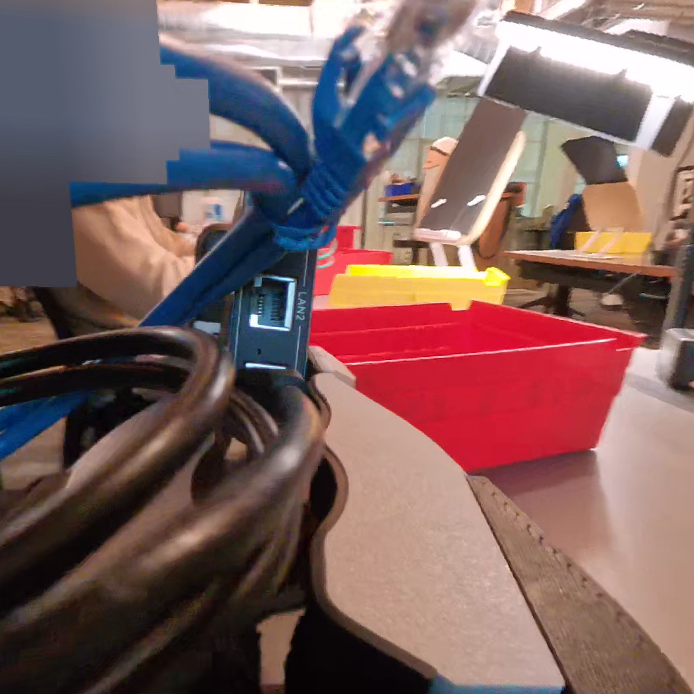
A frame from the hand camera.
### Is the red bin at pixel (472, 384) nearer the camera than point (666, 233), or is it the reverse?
red bin at pixel (472, 384)

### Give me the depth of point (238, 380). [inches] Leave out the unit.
4.4

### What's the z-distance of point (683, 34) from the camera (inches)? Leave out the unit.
226.0

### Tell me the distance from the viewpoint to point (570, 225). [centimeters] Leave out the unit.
449.1

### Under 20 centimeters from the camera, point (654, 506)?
no

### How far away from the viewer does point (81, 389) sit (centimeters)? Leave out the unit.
10.8

